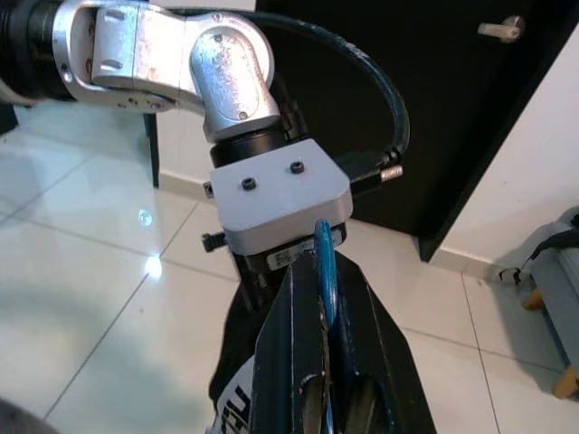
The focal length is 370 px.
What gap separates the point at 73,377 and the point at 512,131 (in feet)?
4.321

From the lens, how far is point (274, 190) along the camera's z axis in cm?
15.0

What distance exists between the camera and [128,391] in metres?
0.894

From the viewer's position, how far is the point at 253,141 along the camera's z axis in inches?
8.35

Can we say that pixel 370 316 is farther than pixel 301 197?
No

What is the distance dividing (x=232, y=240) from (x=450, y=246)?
4.034 ft

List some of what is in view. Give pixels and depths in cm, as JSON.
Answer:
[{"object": "blue hook", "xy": [324, 271], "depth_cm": 8.1}]

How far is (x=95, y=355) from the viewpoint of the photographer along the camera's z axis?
929mm

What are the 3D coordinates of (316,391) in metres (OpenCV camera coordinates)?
(0.005, 0.031, 0.062)

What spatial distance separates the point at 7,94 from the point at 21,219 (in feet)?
3.705

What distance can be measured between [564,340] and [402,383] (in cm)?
120.1

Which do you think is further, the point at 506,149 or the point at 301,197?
the point at 506,149

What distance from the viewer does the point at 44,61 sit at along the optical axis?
224mm

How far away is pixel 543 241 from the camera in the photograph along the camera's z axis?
1.073 meters

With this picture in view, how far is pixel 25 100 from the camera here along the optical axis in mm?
249

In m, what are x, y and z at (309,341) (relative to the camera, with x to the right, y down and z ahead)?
(0.004, 0.024, 0.068)

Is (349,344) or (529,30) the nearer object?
(349,344)

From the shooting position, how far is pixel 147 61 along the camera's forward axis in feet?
0.714
